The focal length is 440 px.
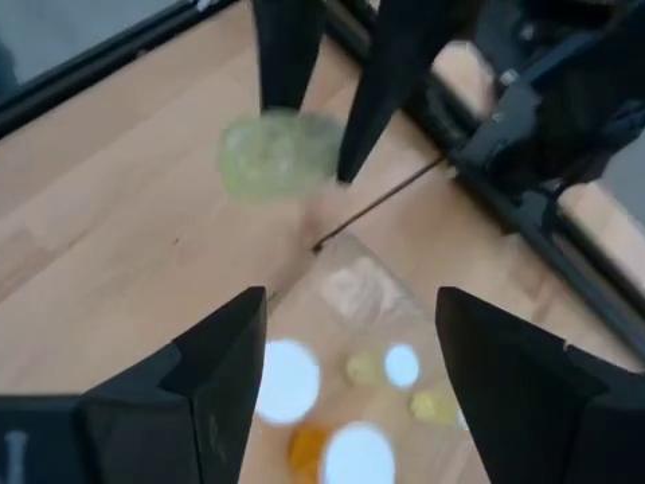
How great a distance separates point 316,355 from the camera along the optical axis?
328mm

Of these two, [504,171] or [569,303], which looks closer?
[504,171]

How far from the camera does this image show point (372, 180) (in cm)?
46.5

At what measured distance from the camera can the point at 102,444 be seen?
0.041 meters

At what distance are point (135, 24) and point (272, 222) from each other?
22.6 cm

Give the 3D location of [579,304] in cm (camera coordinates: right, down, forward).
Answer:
(31.6, 7.7, 54.8)

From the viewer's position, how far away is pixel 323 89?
0.475m

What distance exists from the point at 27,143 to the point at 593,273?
0.621 metres

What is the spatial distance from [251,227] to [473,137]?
0.963ft

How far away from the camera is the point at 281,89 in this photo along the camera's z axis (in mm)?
164

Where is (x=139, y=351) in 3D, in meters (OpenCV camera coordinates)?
(-0.134, 0.080, 0.314)

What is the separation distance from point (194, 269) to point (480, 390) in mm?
300

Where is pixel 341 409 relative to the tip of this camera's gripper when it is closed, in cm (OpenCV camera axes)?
(0.8, 10.5, 21.4)

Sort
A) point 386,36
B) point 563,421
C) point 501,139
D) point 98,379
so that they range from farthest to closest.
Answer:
point 501,139, point 98,379, point 386,36, point 563,421

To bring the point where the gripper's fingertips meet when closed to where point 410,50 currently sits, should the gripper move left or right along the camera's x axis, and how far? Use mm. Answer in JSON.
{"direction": "right", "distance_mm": 24}

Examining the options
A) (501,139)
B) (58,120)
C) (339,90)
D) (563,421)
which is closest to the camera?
(563,421)

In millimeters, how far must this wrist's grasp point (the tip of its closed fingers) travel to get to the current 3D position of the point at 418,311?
287

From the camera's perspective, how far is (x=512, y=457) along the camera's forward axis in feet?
0.244

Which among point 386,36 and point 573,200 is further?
point 573,200

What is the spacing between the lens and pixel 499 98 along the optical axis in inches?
23.75

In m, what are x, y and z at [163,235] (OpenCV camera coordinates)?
(-0.129, -0.005, 0.348)

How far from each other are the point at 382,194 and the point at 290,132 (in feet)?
1.132

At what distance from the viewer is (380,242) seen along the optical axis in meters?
0.444

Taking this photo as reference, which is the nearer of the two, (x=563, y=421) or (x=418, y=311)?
(x=563, y=421)

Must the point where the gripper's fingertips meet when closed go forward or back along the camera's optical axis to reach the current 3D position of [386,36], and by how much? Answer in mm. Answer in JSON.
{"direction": "forward", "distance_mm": 40}

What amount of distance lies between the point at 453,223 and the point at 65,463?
0.493m

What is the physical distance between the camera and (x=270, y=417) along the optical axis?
23.4cm
